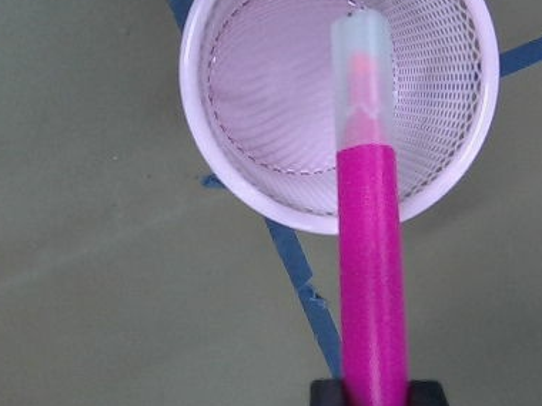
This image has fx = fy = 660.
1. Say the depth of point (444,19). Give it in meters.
The camera is 0.198 m from point (444,19).
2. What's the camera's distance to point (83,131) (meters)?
0.276 m or so.
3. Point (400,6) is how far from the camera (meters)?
Close to 0.226 m.
